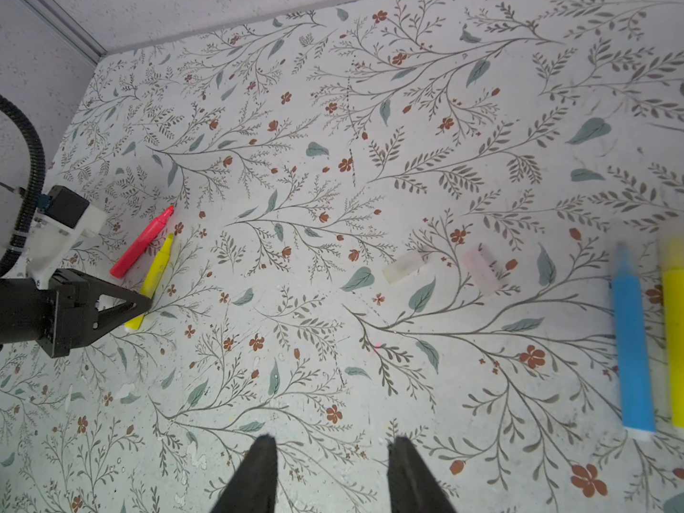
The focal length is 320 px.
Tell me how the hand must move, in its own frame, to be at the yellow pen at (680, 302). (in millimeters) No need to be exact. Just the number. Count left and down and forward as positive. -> -228, 22, 112
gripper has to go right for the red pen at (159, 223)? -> No
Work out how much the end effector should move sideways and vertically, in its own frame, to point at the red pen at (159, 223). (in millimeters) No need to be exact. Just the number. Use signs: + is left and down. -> 226, 50
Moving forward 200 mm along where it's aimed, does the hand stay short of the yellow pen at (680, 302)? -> No
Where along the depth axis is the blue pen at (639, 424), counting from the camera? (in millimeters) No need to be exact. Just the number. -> 197
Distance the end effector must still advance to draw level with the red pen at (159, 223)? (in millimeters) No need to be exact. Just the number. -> 347
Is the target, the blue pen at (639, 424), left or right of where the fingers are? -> right
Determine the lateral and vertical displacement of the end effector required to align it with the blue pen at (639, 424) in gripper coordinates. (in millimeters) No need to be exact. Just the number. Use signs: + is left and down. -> -191, 80
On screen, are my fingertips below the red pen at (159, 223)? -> Yes
